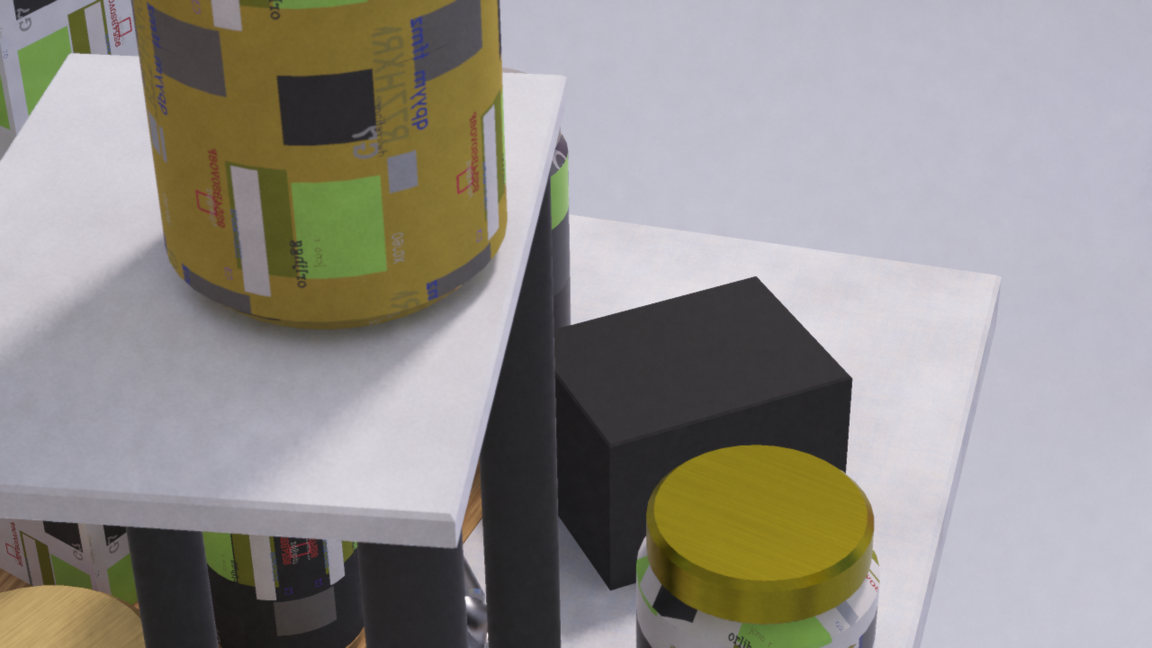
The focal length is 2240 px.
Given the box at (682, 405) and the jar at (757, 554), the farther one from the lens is the box.
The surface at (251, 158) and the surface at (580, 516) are 38.7cm apart.
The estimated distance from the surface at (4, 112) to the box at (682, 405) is 24.5cm.
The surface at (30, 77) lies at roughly 65.2cm from the camera.
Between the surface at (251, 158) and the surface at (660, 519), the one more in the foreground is the surface at (251, 158).
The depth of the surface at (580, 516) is 78.7cm.
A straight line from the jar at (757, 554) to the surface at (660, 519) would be 2.9cm long.
